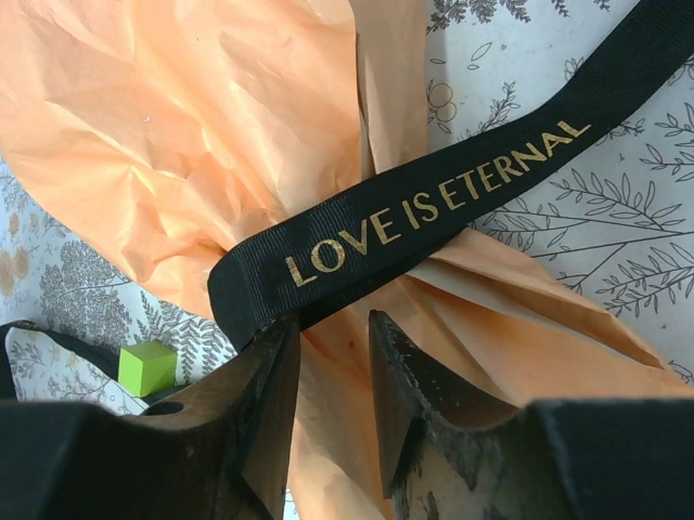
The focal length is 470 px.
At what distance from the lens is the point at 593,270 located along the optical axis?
165mm

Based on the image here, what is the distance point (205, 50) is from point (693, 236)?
164mm

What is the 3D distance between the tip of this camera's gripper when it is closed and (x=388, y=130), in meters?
0.065

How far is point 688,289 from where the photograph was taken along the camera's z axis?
0.494 ft

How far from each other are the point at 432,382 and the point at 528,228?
108mm

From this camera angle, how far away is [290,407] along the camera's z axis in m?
0.117

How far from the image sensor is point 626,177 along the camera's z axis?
0.159 metres

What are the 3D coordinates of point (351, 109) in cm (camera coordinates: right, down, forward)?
(0.1, -4.6, 14.5)

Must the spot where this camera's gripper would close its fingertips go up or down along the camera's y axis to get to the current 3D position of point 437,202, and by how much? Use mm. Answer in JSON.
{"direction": "up", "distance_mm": 38}

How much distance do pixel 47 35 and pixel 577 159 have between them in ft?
0.621

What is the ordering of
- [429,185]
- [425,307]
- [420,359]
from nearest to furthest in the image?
[420,359]
[429,185]
[425,307]

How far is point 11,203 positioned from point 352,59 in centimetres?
43.5

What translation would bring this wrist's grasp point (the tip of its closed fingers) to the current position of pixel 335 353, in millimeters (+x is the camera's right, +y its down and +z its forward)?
(0, 12, 13)

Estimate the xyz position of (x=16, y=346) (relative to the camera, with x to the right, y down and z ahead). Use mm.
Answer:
(-321, 84, 443)

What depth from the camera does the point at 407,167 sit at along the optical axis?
14.4 cm

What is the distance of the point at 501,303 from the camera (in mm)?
151

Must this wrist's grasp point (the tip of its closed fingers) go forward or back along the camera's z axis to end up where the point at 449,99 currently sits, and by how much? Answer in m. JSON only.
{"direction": "forward", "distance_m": 0.042}

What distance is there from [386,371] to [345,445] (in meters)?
0.054

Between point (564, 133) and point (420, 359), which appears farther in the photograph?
point (564, 133)

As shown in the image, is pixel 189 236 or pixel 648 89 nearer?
pixel 648 89

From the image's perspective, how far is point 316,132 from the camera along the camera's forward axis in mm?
145

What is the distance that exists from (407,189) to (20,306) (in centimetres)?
44.4

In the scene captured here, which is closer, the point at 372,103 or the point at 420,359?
the point at 420,359

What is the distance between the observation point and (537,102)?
173mm

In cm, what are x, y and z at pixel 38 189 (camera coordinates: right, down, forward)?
(-13.5, -3.1, 20.0)

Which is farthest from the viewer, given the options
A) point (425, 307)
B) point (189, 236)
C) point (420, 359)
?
point (189, 236)

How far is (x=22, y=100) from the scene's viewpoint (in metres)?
0.165
